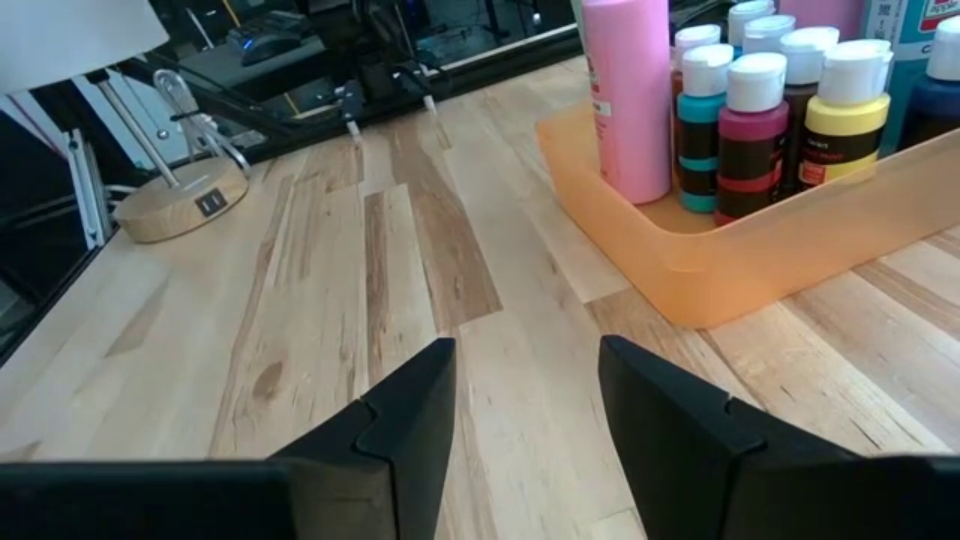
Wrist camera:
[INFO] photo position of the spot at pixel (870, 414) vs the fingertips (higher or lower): lower
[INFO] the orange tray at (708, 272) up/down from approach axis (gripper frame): 2 centimetres down
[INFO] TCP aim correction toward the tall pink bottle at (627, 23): 7 centimetres right, 9 centimetres up
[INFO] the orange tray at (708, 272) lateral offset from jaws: 9 centimetres right
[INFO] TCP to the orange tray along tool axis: 11 centimetres
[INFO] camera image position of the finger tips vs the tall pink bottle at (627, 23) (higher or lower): lower
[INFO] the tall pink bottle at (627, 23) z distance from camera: 28 centimetres
